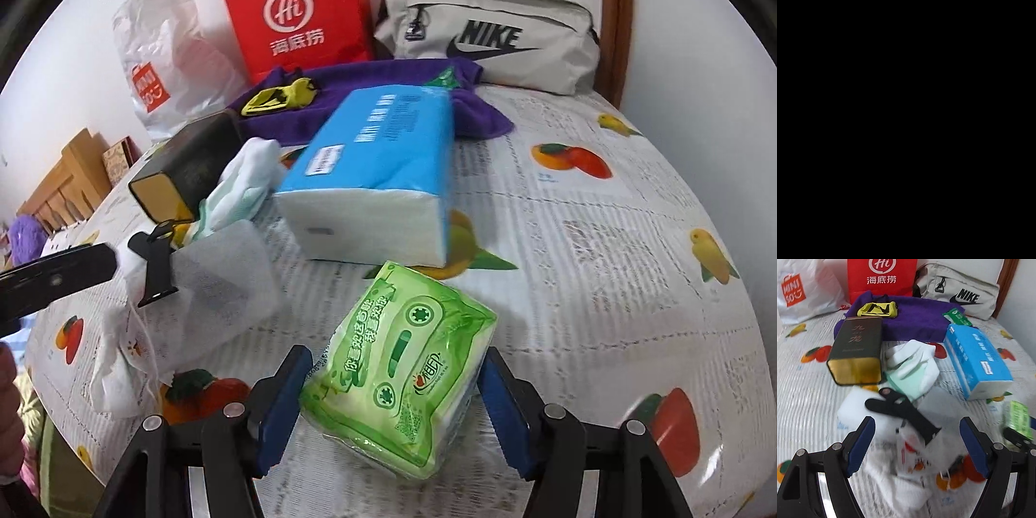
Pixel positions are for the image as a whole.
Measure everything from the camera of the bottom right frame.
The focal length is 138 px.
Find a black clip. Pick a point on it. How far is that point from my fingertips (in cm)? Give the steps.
Where the fingertips would meet: pixel (917, 418), depth ≈ 13.1 cm
Black clip: pixel (902, 412), depth ≈ 15.8 cm
Ahead = object depth − fingertip depth = 15.8 − 13.1 = 2.7 cm
Right of the fingertips ≈ -1.8 cm
Down from the fingertips ≈ 0.0 cm
Total distance = √(ahead² + right² + down²) = √(2.7² + (-1.8)² + 0.0²) = 3.2 cm
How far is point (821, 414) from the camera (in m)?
0.17
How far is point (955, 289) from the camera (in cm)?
39.0
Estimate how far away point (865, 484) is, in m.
0.13
